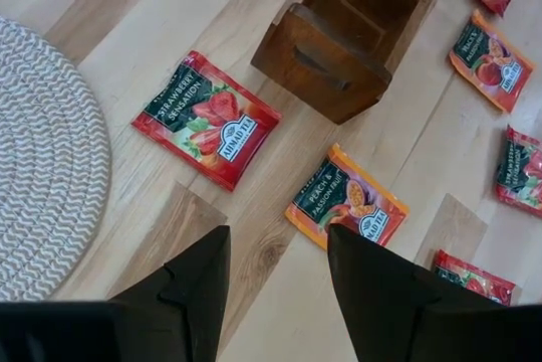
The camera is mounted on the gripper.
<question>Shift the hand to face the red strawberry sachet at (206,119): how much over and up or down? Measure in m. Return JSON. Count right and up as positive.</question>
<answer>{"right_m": -0.040, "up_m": 0.023}</answer>
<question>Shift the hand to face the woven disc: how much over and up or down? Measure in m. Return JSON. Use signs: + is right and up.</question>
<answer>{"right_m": -0.140, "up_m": 0.014}</answer>
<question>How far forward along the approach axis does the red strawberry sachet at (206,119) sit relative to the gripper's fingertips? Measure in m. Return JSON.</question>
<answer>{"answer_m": 0.115}</answer>
